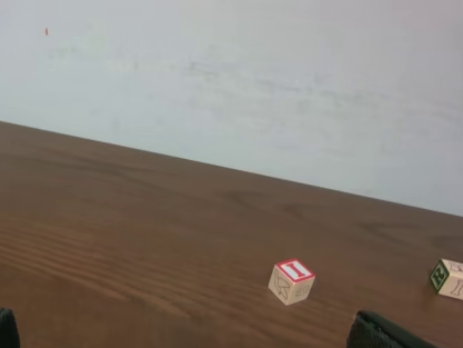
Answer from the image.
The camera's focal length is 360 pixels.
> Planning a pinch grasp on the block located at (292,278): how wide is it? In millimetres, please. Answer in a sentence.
Side to side, the width of the block located at (292,278) is about 41 millimetres.
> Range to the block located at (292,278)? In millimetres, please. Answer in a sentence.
From the viewpoint of this photo, the block located at (292,278) is 347 millimetres away.
